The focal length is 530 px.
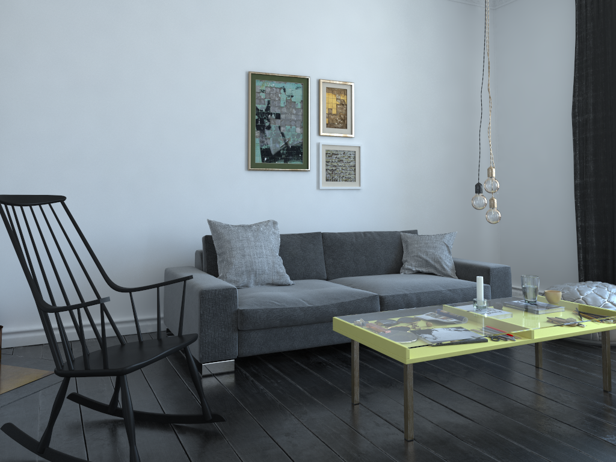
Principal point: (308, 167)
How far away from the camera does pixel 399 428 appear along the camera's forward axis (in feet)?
7.44

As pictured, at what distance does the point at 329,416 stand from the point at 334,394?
27 cm

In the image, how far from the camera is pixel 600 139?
171 inches

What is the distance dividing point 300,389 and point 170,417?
27.7 inches

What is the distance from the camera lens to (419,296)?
355 cm

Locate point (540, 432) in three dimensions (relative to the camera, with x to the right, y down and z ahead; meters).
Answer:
(0.99, 1.12, 2.24)

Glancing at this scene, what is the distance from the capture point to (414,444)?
213cm

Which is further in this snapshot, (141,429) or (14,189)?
(14,189)

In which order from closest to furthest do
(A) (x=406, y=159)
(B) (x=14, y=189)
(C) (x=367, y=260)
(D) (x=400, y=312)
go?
1. (B) (x=14, y=189)
2. (C) (x=367, y=260)
3. (A) (x=406, y=159)
4. (D) (x=400, y=312)

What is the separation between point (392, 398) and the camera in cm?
262

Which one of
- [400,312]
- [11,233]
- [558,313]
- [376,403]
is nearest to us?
[11,233]

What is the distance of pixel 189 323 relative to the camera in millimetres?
3135

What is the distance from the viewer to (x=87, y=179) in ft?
12.4

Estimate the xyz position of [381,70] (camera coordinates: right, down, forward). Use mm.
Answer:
(682, -906, 4942)

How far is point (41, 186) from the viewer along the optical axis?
3.65 meters

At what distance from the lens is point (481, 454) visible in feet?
6.70

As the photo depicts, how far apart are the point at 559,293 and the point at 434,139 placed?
2452 millimetres

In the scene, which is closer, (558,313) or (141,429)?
(141,429)

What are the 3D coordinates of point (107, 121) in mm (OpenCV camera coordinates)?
(-1459, -340, 3865)

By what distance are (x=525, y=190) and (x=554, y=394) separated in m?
2.82

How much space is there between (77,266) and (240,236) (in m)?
1.18

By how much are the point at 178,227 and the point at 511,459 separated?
2769 mm

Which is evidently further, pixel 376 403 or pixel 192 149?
pixel 192 149
